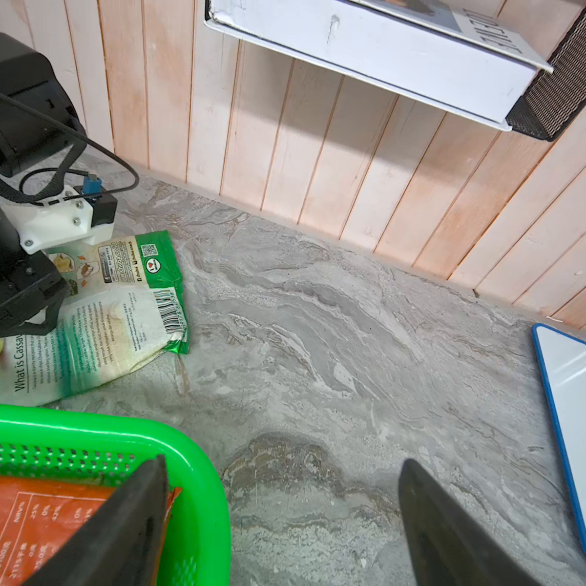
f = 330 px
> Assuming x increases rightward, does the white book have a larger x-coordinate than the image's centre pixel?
yes
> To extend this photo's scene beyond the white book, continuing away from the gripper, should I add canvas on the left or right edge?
right
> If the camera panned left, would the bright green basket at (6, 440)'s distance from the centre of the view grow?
no
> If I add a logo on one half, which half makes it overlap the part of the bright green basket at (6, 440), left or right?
left
